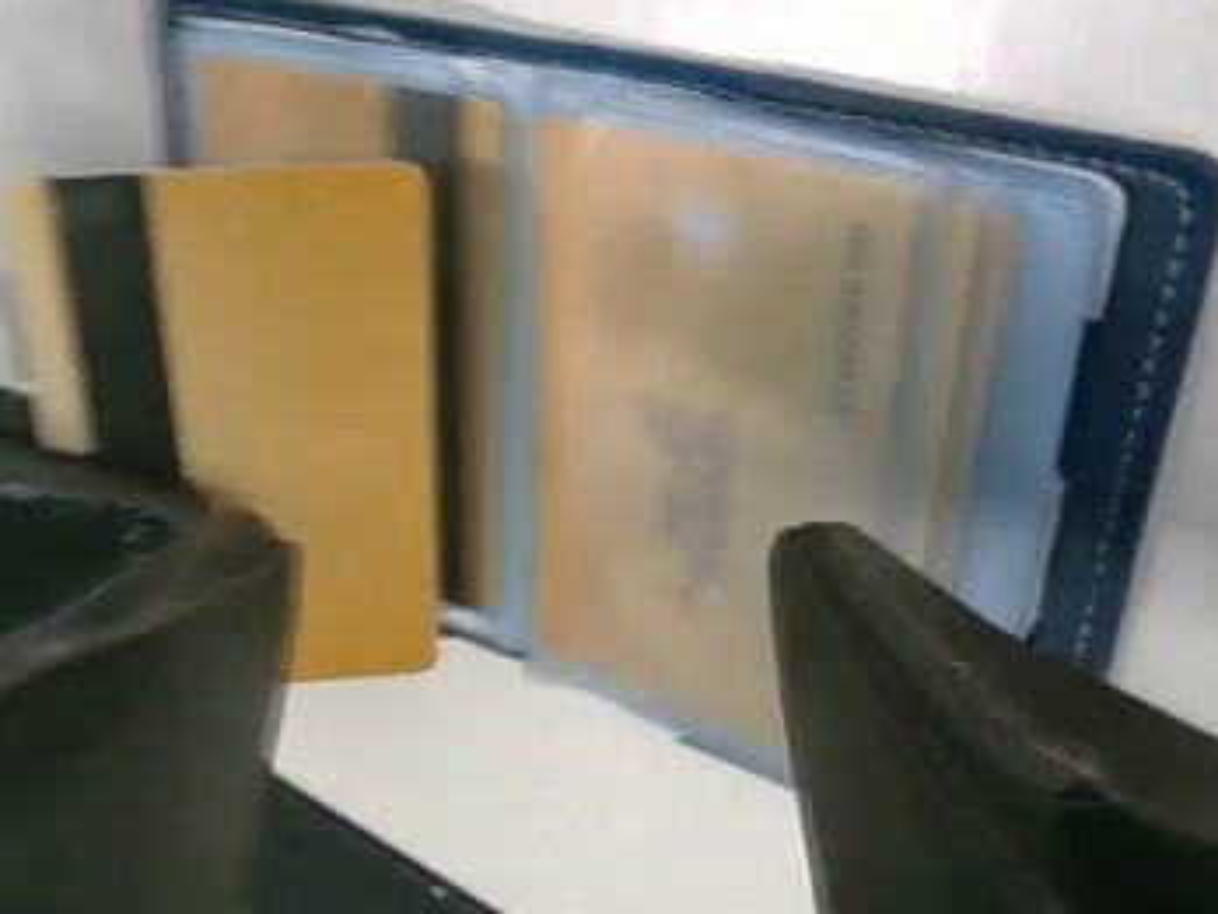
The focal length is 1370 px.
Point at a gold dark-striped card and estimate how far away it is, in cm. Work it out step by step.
Pixel: (222, 320)
Endpoints: (40, 429), (432, 420)
Span in the image = sqrt((432 - 40)^2 + (429 - 420)^2) = 392 px
Physical span ≈ 5.3 cm
Depth = focal length * physical span / span in the image = 1370 * 5.3 / 392 = 18.5 cm
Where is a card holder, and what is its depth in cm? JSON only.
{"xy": [757, 302], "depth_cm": 17.1}
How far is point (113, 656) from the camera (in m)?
0.10
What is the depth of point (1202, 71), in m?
0.14
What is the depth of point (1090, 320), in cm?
15.1
